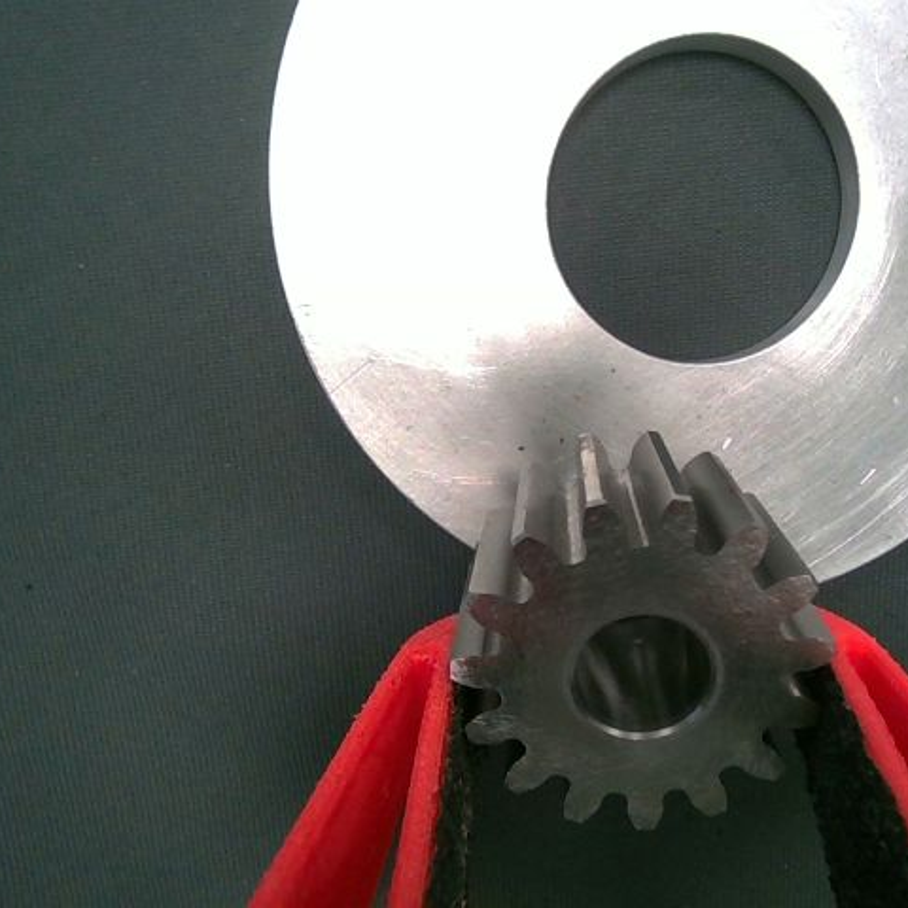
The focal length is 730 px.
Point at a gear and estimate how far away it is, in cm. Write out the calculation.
Position in the image: (640, 625)
Edges: (596, 808), (694, 458)
Apparent size = √((694 − 596)² + (808 − 458)²) = 363 px
Real size ≈ 4.3 cm
Distance = focal length × real size ÷ apparent size = 730 × 4.3 ÷ 363 = 8.6 cm
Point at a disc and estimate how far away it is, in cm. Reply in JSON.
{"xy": [420, 114], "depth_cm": 11.0}
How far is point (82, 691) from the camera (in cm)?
13.3
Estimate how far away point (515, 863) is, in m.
0.146
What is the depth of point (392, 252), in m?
0.114
